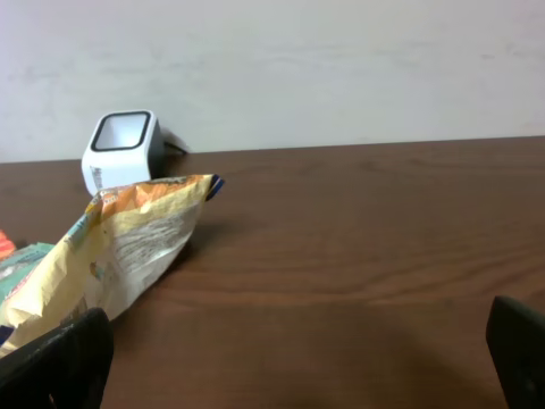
- point [252, 90] to point [362, 324] straight line (millimetres): 391
- point [480, 286] range from camera (millimetres): 318
- z offset point [418, 343] from point [33, 303] (millimetres): 46
- point [318, 52] range from camera (millimetres): 524
- measured depth of point [362, 324] (millimetres): 298
